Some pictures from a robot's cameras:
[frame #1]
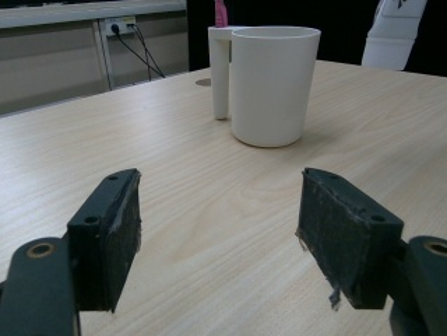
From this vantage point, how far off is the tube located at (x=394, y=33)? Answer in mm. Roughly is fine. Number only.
209
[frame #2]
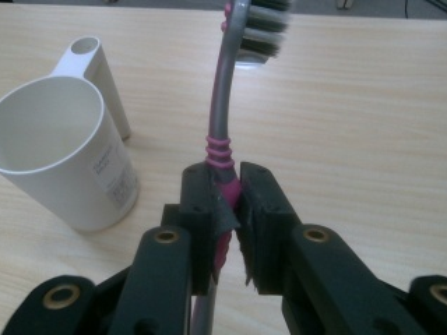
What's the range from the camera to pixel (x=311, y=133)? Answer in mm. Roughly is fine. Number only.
281
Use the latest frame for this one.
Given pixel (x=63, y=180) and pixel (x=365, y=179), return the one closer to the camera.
pixel (x=63, y=180)
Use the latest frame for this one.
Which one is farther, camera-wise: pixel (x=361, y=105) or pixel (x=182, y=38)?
pixel (x=182, y=38)
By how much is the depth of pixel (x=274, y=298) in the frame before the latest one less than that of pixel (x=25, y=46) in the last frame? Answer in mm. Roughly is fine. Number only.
217
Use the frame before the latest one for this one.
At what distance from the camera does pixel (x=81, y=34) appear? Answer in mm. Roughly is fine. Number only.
1359
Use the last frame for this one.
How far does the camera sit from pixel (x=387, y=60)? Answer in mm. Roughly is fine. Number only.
332
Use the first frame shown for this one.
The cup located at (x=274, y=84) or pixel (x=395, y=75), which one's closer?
cup located at (x=274, y=84)
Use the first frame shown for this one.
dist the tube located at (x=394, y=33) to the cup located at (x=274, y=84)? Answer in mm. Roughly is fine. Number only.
86
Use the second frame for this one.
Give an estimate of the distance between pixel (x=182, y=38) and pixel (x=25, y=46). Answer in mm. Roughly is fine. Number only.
205
